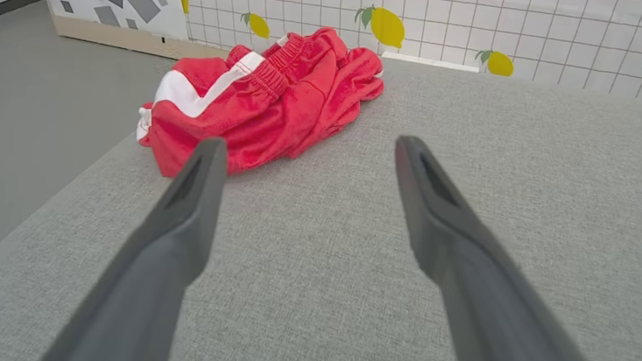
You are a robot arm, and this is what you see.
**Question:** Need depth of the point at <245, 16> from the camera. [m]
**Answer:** 1.064 m.

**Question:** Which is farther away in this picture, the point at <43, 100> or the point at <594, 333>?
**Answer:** The point at <43, 100>.

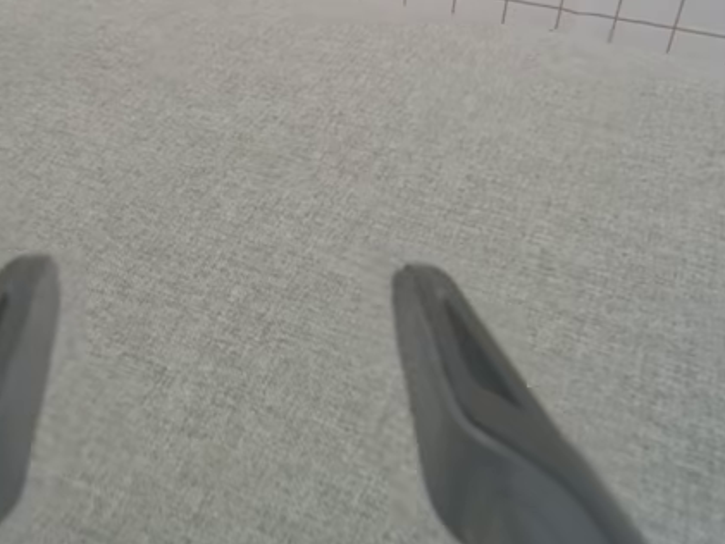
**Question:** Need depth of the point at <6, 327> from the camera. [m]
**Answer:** 0.089 m.

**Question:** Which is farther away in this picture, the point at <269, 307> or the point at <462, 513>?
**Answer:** The point at <269, 307>.

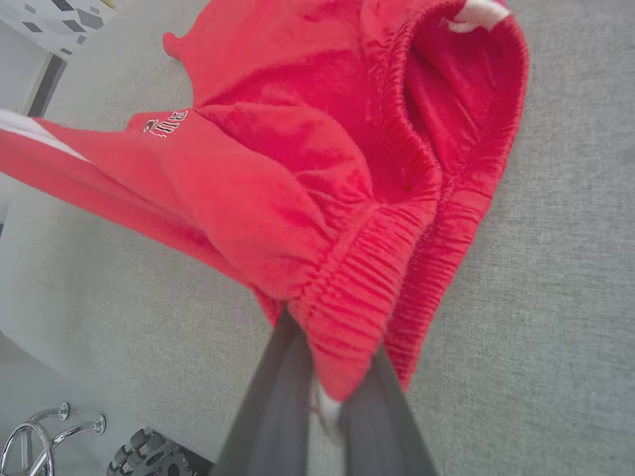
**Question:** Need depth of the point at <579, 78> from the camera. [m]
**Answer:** 0.139 m.

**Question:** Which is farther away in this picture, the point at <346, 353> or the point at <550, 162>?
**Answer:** The point at <550, 162>.

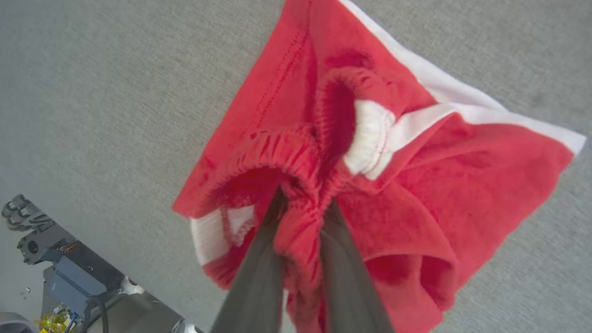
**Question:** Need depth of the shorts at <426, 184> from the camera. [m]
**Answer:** 0.135 m.

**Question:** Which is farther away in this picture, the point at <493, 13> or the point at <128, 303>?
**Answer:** The point at <128, 303>.

